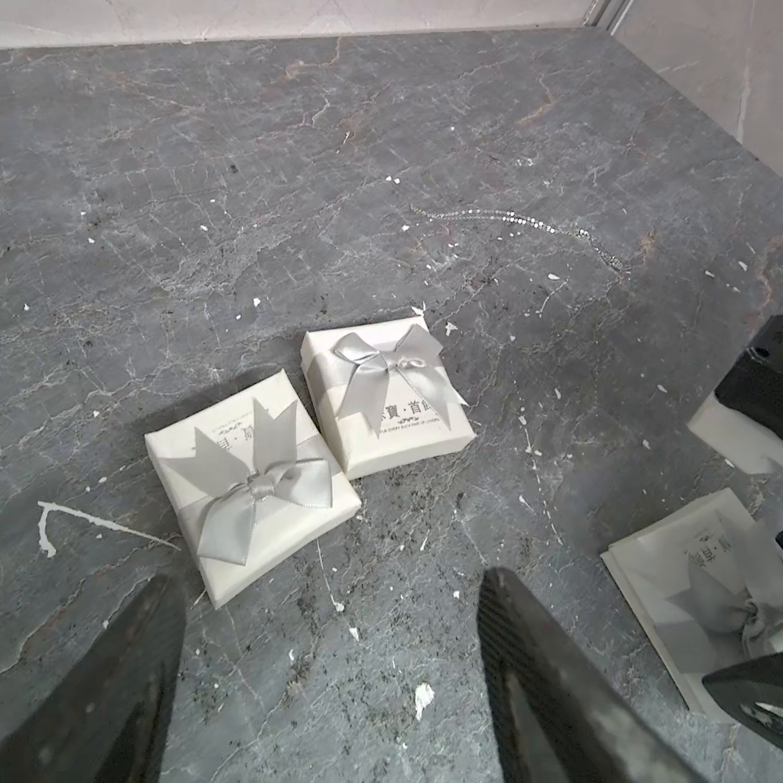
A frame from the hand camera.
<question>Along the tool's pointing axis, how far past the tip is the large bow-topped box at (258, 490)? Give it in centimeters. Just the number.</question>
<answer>9.6</answer>
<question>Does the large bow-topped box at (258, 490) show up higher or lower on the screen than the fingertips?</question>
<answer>higher</answer>
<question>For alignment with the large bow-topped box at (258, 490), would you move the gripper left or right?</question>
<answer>left</answer>
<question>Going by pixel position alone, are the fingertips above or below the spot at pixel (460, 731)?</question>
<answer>above</answer>
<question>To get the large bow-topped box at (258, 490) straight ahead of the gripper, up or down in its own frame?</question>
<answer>down</answer>
